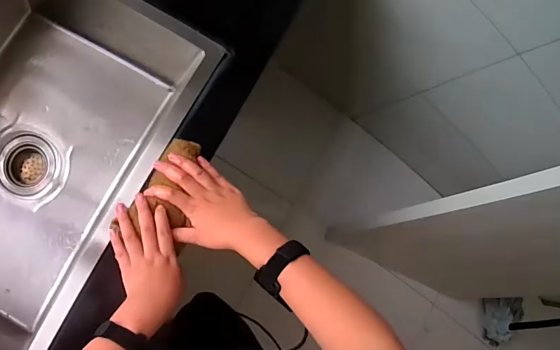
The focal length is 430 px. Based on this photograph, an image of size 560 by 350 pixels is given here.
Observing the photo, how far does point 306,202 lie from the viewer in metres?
1.541

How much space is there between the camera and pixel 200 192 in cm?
56.2

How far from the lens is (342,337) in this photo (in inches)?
16.52

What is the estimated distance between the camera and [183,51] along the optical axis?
2.174 feet

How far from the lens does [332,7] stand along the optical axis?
3.473ft

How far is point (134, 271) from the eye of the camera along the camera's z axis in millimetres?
522

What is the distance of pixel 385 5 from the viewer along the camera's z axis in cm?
98.0

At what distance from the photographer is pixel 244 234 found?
1.729ft

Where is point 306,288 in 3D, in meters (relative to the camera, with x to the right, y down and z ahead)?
(0.032, 0.122, 0.464)

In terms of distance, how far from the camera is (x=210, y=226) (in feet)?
1.773

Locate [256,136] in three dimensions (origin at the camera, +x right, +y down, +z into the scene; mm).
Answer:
(-81, -133, 1510)

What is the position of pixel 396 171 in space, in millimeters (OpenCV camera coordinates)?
(444, -22, 1595)
